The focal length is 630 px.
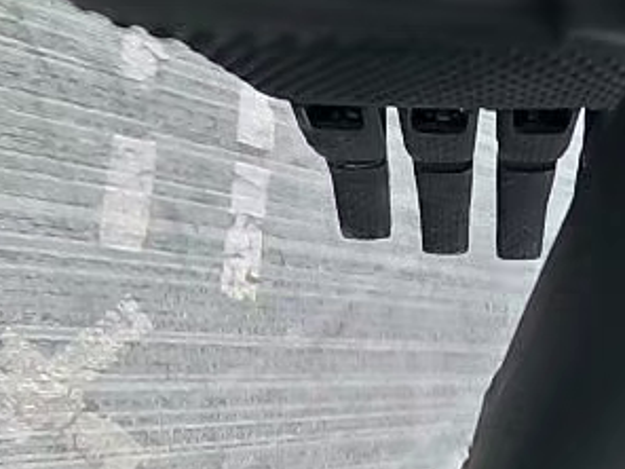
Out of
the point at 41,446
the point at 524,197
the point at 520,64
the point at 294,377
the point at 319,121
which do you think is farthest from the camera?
the point at 294,377

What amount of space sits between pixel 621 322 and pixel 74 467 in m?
0.687

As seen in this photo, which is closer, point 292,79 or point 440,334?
point 292,79

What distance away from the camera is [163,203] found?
70.7 cm

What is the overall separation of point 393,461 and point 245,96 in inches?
19.20

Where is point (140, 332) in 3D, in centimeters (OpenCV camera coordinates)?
(-16.4, 9.9, 68.9)

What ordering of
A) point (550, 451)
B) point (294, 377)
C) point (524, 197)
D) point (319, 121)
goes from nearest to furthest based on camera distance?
point (550, 451) < point (319, 121) < point (524, 197) < point (294, 377)

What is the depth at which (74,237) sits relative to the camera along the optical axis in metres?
0.665

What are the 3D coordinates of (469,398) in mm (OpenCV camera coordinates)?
(228, 243, 902)

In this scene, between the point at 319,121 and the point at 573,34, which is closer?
the point at 573,34

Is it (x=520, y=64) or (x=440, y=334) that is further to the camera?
(x=440, y=334)

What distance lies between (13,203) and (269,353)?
28.0 cm

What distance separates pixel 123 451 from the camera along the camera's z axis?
672 mm

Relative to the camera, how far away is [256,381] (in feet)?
2.437

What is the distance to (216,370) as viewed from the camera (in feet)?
2.366

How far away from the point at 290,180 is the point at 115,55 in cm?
20.8

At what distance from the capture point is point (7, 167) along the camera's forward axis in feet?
2.102

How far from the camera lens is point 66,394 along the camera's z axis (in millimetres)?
654

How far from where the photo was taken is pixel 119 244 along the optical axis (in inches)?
26.89

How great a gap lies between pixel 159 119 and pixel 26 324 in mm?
229

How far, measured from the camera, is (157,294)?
69.8 cm

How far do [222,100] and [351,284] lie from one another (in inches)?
10.13

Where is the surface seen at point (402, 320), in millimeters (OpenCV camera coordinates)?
(119, 115, 853)
